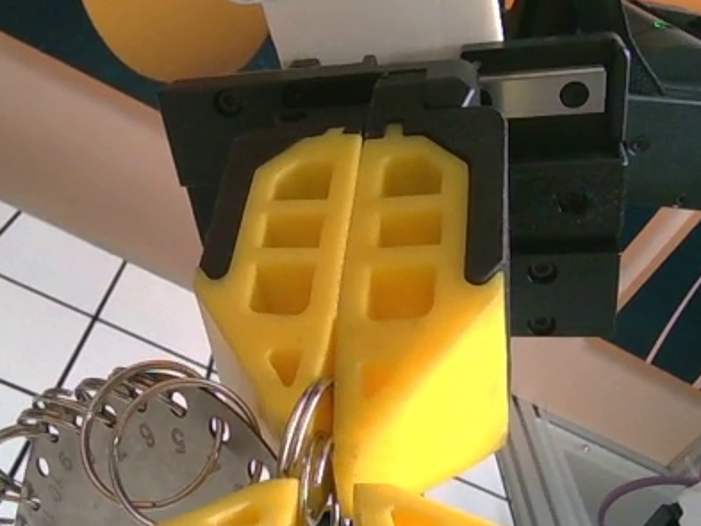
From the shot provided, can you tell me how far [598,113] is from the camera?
156mm

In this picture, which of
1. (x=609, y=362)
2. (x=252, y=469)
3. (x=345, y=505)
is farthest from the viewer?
(x=609, y=362)

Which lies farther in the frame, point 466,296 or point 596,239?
point 596,239

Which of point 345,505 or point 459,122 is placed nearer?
point 345,505

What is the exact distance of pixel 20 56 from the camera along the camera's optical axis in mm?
623

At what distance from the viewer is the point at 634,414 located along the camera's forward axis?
83.9 centimetres

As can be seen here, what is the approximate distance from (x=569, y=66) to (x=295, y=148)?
63 mm

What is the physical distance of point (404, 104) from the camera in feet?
0.454

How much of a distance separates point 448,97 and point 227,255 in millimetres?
53

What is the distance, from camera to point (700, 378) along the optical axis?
0.816m

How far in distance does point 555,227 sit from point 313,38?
7.0 cm

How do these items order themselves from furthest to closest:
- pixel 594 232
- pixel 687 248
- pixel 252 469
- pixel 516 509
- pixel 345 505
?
1. pixel 687 248
2. pixel 516 509
3. pixel 594 232
4. pixel 252 469
5. pixel 345 505

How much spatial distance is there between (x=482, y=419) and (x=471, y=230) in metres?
0.031

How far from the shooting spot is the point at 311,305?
112mm

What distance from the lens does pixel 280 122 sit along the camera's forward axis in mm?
153

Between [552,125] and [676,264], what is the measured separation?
2.152ft

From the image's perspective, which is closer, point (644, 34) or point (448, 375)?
point (448, 375)

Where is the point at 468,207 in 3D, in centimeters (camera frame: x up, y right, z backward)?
(0.9, 2.0, -12.0)

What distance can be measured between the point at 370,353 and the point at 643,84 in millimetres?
165

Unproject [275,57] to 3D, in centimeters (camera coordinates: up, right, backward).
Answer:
(18.5, -6.8, -63.1)

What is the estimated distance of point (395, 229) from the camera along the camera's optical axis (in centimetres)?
12.2

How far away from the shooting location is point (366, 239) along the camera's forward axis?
4.67 inches

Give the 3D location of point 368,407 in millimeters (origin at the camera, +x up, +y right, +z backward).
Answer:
(-20, 2, -100)
